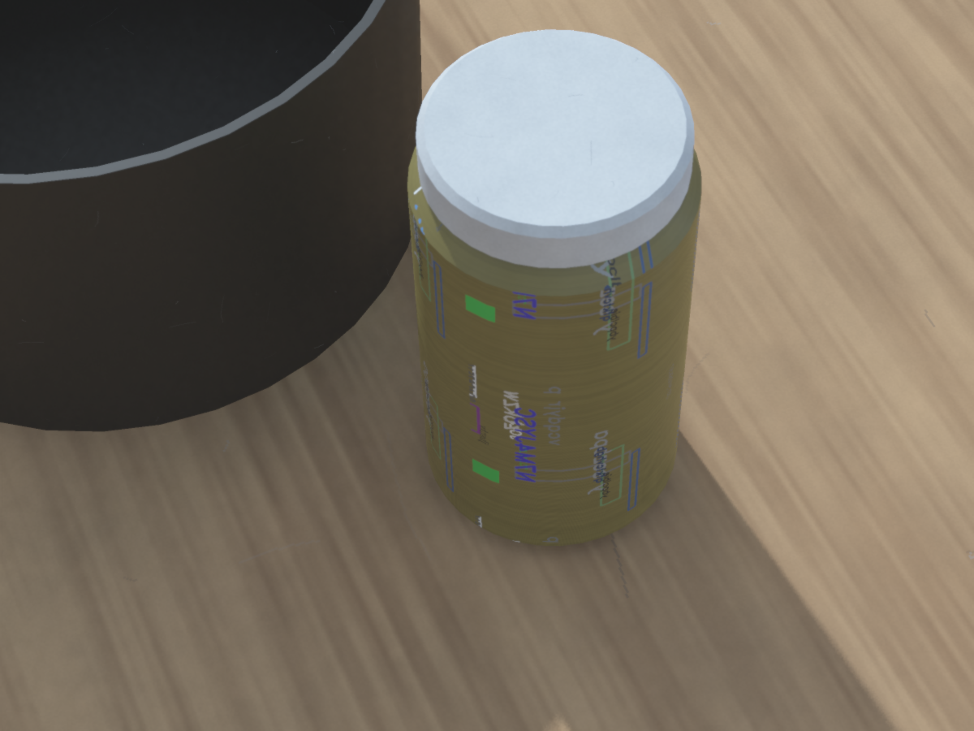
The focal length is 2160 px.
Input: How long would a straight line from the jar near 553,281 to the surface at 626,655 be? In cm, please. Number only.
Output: 13
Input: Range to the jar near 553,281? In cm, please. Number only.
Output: 51
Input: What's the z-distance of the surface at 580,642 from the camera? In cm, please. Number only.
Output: 59
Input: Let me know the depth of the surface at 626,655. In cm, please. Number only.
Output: 59
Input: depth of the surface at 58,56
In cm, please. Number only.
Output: 72
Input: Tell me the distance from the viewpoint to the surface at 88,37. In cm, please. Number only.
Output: 72
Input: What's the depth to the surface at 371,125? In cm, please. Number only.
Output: 60
